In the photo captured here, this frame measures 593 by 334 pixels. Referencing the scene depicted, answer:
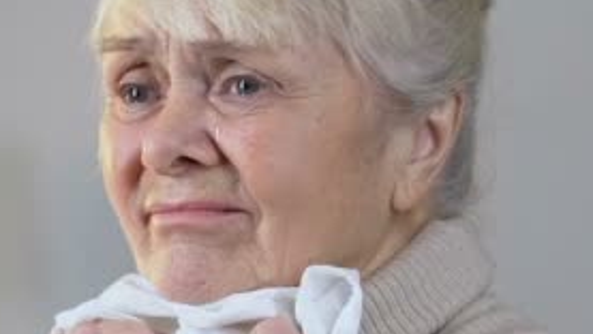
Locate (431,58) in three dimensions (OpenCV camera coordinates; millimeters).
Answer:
(108, -87, 2807)

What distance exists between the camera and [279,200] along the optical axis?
2.73 m

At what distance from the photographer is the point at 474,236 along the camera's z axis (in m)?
2.97

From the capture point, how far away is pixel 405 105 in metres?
2.83

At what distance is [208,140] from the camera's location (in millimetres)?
2725

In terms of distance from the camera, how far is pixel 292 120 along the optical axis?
2730 mm

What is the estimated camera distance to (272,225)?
108 inches

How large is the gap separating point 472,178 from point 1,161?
4.21 m

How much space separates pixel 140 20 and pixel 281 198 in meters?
0.18

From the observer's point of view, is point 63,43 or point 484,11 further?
point 63,43

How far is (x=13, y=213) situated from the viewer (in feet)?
23.6

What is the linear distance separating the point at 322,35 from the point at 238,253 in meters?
0.18

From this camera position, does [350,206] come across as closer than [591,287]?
Yes

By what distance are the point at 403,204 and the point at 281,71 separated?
0.22 metres

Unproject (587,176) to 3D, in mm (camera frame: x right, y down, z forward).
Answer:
(536, 18, 6453)

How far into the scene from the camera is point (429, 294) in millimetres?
2796

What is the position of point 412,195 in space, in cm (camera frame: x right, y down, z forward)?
(10, 2, 289)

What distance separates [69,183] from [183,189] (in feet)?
14.4

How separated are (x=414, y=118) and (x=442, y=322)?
0.18 meters

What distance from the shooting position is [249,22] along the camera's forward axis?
268 cm

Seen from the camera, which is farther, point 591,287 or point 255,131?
point 591,287
